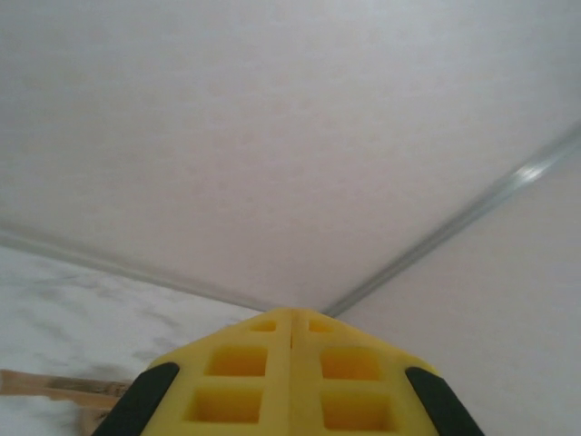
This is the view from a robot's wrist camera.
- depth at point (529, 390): 0.73 m
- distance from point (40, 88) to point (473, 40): 0.65 m
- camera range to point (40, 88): 0.47 m
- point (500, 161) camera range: 0.83 m
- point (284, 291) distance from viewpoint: 1.00 m
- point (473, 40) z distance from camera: 0.57 m
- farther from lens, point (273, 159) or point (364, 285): point (364, 285)
